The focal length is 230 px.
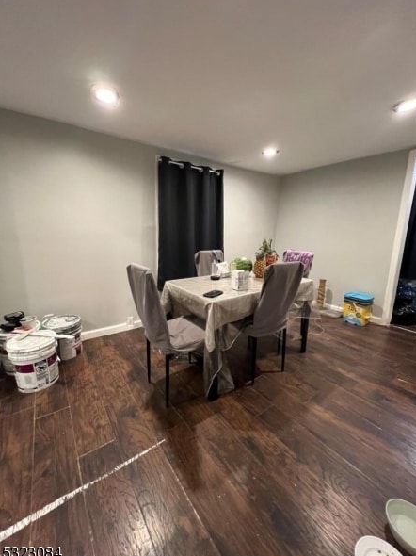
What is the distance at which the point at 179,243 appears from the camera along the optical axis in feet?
10.4

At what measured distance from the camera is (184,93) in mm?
1750

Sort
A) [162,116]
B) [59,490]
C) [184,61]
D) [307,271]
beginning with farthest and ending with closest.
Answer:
[307,271], [162,116], [184,61], [59,490]

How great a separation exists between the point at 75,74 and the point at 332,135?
2441 mm

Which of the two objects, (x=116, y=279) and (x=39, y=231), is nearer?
(x=39, y=231)

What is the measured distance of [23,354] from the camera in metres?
1.71

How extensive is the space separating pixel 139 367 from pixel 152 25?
238 cm

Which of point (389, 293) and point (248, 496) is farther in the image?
point (389, 293)

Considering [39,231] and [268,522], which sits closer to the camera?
[268,522]

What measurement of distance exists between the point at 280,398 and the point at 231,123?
2517 millimetres

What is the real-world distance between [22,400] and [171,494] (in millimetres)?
1363

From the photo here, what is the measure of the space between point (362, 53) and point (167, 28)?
3.64ft

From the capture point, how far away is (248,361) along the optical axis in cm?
228

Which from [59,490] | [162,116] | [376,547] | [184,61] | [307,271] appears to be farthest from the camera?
[307,271]

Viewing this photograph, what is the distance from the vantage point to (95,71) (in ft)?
4.98

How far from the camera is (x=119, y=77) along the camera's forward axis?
1583mm

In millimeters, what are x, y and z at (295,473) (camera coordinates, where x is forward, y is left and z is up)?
(1207, -470, -1054)

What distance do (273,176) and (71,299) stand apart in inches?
155

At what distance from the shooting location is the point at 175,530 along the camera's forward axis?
970 mm

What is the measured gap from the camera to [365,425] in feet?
4.99

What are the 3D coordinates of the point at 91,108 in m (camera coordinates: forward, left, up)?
(1.98, 1.00, 1.46)

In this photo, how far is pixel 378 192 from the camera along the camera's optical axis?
313 cm

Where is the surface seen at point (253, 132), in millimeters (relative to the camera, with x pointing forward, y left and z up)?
(2413, -486, 1540)
